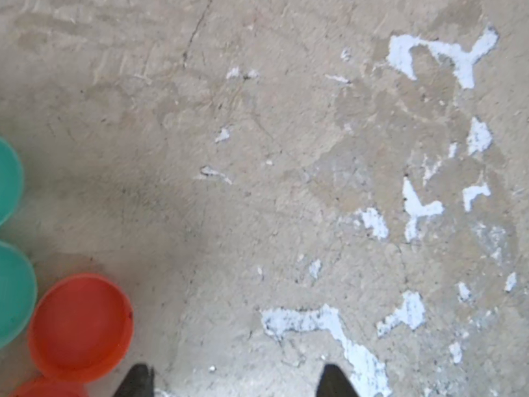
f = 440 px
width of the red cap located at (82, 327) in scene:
2.7 centimetres
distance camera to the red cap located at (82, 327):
12.1 centimetres
